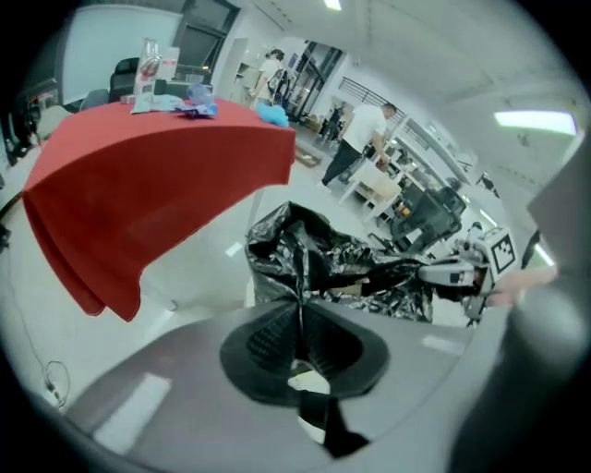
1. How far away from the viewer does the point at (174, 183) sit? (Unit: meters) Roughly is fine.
0.2
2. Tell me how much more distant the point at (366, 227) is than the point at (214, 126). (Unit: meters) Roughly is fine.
1.8
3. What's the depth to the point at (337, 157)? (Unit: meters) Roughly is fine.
2.0
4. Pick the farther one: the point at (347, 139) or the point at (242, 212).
point at (347, 139)
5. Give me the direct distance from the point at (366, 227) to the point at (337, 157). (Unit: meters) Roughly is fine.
1.2
